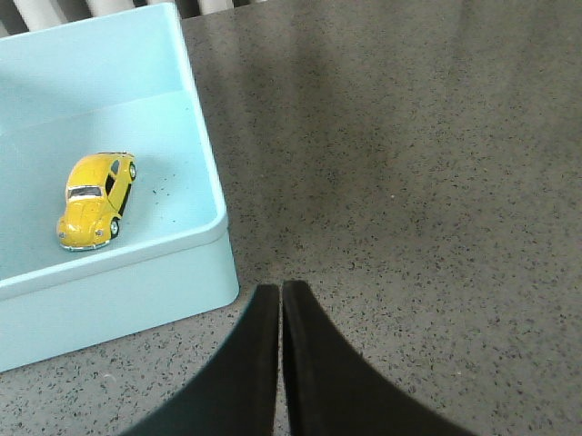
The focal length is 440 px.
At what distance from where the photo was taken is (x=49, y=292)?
259 millimetres

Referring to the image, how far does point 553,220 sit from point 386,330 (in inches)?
6.52

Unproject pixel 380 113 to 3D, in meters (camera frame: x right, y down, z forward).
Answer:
(0.094, -0.090, 0.472)

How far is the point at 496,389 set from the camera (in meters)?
0.28

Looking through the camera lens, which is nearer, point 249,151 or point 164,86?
point 249,151

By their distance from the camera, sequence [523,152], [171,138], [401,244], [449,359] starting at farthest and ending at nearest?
[171,138] → [523,152] → [401,244] → [449,359]

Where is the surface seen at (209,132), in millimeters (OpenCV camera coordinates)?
(-88, -71, 480)

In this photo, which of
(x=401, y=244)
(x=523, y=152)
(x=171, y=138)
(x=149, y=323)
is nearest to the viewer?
(x=149, y=323)

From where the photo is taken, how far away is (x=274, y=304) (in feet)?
0.33

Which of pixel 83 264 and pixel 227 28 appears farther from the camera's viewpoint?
pixel 227 28

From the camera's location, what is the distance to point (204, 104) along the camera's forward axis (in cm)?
51.5

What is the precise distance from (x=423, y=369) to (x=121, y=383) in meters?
0.20

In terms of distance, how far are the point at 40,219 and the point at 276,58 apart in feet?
1.07

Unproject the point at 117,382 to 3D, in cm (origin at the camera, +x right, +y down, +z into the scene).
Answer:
(-11.8, 12.6, 30.6)

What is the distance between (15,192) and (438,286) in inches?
15.75

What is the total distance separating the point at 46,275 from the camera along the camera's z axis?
24.4 cm

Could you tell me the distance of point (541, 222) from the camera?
35.6 centimetres

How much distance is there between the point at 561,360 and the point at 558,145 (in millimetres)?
204

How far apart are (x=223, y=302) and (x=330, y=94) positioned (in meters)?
0.28

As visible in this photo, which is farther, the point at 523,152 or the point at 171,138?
the point at 171,138

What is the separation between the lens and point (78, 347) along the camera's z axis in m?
0.32

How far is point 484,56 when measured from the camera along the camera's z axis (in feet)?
1.69

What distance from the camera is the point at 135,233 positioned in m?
0.39
